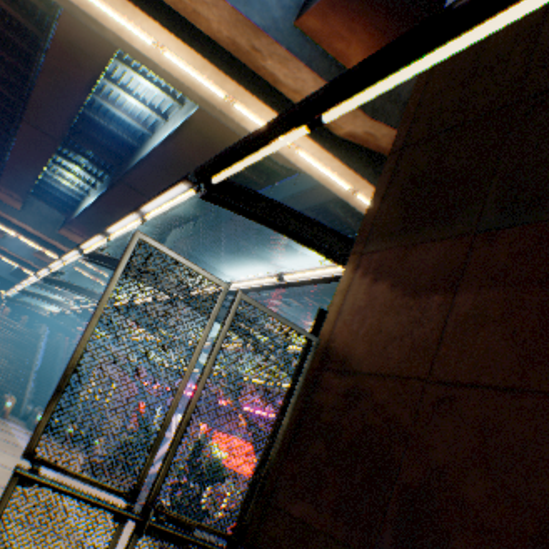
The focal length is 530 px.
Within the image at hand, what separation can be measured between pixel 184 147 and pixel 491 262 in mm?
18557

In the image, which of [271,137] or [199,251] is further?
[199,251]

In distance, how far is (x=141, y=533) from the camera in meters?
4.60

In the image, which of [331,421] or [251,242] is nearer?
[331,421]

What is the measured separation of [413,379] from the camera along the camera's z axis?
500cm

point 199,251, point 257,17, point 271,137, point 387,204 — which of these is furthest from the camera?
point 199,251

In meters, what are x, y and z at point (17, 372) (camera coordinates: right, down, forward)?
(-19.23, 7.39, 37.18)

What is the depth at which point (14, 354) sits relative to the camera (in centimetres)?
3845

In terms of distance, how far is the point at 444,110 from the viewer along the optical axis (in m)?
6.80

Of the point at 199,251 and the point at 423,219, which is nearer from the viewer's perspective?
the point at 423,219

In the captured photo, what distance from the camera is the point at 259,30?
541 inches

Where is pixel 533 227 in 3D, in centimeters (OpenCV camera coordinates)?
(209, -38, 490)

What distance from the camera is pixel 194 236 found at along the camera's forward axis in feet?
124

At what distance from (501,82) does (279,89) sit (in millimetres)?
10047

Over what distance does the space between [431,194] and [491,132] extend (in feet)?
2.62

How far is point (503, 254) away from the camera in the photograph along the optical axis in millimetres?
4986

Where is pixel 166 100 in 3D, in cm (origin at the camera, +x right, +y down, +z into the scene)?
(-464, -731, 2228)

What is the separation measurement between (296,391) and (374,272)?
1577mm

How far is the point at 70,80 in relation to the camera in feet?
66.4

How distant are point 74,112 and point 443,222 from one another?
67.9ft

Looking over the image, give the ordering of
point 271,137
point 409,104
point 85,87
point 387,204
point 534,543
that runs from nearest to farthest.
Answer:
point 534,543 → point 271,137 → point 387,204 → point 409,104 → point 85,87

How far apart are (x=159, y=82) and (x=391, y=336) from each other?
18692 mm

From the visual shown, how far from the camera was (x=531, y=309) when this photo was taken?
4487 mm
